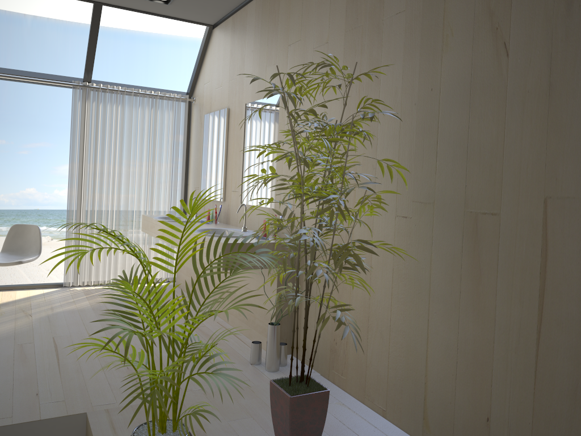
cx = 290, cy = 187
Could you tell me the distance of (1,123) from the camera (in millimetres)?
13742

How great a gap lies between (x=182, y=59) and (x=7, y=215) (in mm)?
6688

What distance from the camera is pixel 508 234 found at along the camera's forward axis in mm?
1967

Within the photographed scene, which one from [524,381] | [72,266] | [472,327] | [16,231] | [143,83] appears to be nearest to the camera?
[524,381]

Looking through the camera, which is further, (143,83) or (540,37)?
(143,83)

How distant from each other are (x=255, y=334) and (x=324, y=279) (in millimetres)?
873

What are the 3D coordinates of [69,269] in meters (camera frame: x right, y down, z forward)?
(-2.22, 0.82, 5.05)

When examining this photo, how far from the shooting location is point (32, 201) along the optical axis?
14126mm

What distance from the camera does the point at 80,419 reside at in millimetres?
2451

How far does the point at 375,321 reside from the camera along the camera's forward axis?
2662 millimetres

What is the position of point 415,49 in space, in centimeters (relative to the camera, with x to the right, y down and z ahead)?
(62, -68, 248)

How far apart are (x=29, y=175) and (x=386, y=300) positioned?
1393 cm

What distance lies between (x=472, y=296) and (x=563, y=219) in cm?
52

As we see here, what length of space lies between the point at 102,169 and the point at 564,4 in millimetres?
4500

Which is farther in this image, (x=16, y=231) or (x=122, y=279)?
(x=16, y=231)

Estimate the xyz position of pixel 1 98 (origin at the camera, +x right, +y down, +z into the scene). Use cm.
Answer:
(-788, -244, 1373)

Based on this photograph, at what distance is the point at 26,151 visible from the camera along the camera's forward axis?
14.0 meters

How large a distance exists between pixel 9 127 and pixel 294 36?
12858 millimetres

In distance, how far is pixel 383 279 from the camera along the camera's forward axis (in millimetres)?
2618

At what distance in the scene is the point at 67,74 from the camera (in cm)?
1440

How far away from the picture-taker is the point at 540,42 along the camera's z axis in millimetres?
1875

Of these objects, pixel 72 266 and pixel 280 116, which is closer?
pixel 280 116

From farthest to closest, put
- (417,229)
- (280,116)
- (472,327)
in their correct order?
(280,116)
(417,229)
(472,327)
